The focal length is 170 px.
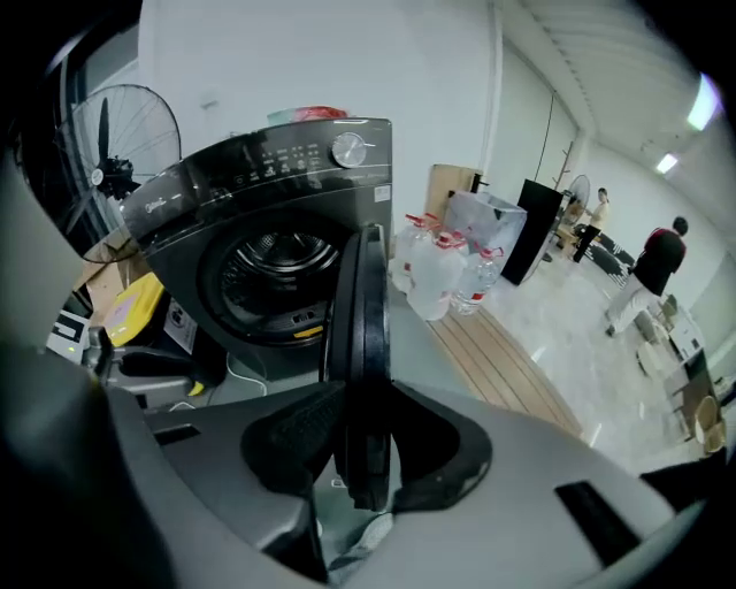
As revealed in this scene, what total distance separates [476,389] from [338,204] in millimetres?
1022

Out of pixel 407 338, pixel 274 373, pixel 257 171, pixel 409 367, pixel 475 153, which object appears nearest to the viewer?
pixel 257 171

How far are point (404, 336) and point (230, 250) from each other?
0.819m

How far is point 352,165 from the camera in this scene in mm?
273

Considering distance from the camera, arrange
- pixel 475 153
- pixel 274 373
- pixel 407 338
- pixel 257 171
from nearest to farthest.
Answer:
1. pixel 257 171
2. pixel 274 373
3. pixel 407 338
4. pixel 475 153

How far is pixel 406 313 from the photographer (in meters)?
1.005

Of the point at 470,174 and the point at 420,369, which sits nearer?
the point at 420,369

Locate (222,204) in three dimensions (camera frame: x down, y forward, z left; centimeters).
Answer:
(-16.7, 23.2, 25.8)

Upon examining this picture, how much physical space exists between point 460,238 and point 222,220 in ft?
3.986

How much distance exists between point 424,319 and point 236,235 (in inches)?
39.59

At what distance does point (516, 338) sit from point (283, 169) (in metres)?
1.584

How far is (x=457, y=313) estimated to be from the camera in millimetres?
1125

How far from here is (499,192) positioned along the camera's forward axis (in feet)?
4.573

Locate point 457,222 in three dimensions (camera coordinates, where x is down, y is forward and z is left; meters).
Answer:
(-0.603, 1.234, -0.711)

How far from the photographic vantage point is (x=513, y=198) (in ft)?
4.852

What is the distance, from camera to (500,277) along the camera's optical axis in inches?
61.69

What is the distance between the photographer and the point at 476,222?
106.7 cm

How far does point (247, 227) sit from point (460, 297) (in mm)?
1173

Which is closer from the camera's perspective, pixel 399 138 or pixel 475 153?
pixel 399 138

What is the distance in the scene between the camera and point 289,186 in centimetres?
26.3

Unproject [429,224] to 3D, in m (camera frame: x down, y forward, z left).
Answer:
(-0.455, 0.999, -0.382)

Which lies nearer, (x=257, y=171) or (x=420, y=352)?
(x=257, y=171)

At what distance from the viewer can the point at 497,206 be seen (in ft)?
3.930
